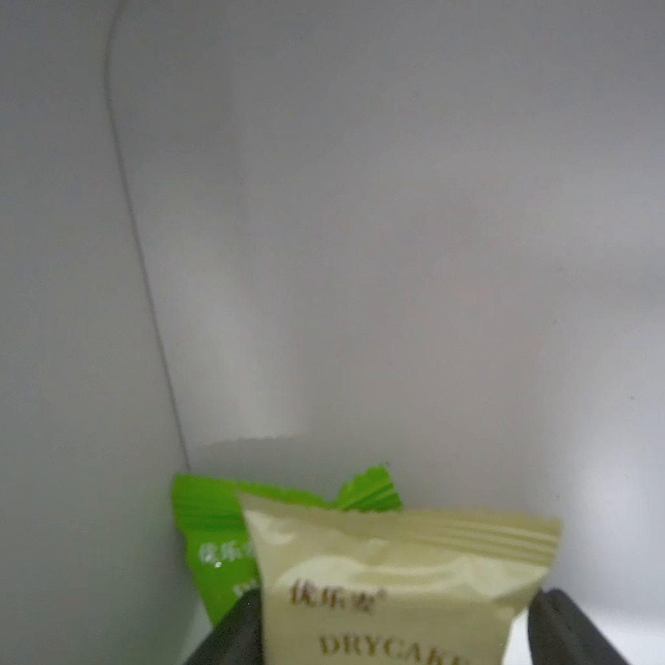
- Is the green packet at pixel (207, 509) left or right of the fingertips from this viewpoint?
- left
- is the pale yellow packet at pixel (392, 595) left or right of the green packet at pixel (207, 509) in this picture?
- right
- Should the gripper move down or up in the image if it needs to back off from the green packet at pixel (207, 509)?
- down
